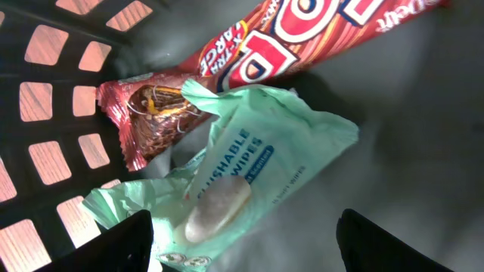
The planar move that aligns the end effector with the green packet at (276,140) is 1 in to the right and 1 in up.
Aligning the TCP with the red snack bag at (293,32) requires a shift to the right.
In camera coordinates, the red snack bag at (293,32) has a depth of 4 in.
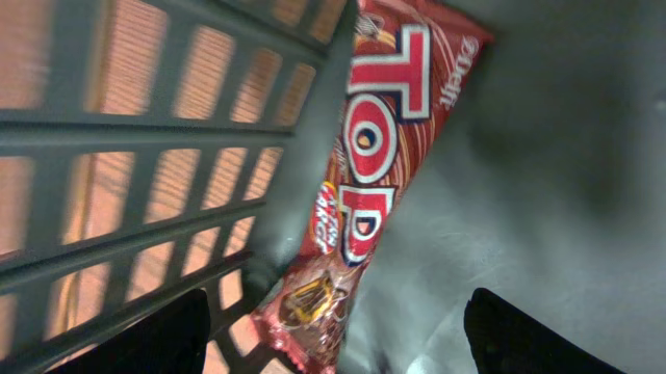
Aligning the TCP with the red snack bag at (419,43) requires a shift to the right.
In camera coordinates, the red snack bag at (419,43) has a depth of 5 in.
